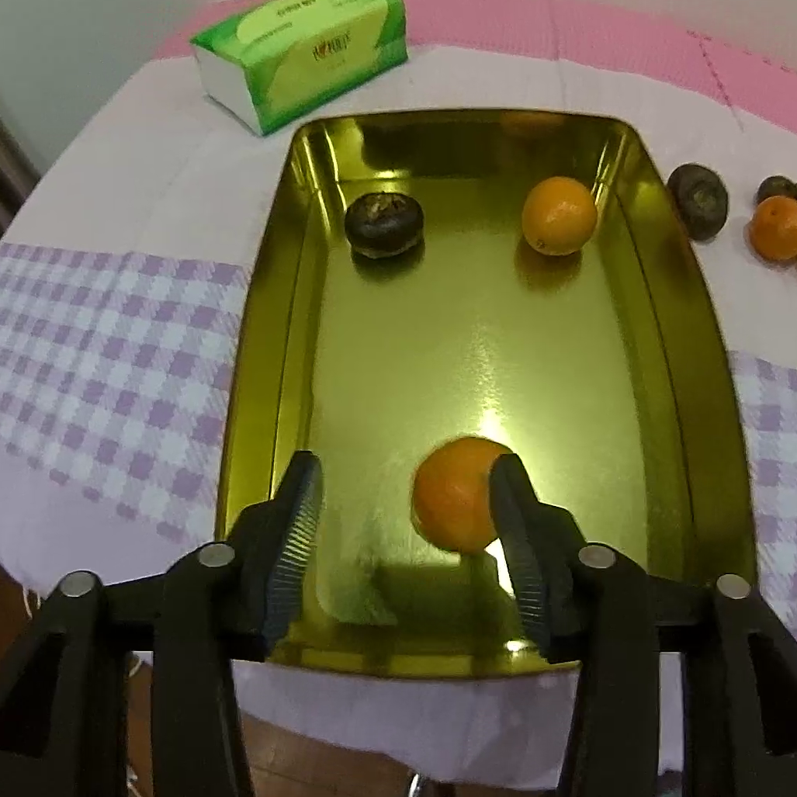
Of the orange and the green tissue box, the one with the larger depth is the green tissue box.
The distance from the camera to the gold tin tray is 7.7 inches.
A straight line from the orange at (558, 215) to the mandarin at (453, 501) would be 5.3 inches long.
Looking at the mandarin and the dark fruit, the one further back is the dark fruit.
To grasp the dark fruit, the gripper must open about 1.5 inches.
